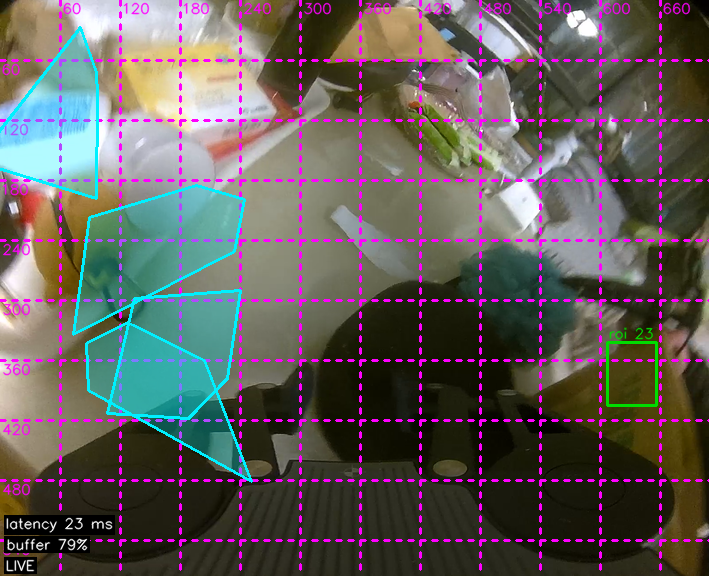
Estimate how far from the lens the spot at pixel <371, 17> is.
It's about 32.2 centimeters away.
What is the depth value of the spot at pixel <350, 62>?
Depth: 33.2 centimeters.
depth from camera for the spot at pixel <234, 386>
That's 15.9 centimeters.
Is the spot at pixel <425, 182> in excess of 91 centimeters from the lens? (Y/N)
N
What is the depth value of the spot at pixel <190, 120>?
Depth: 17.9 centimeters.
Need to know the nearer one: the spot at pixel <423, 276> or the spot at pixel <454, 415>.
The spot at pixel <454, 415>, I think.
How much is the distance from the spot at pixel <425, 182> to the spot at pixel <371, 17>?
Around 24.6 centimeters.
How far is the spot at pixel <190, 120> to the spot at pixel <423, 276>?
Somewhere around 22.7 centimeters.
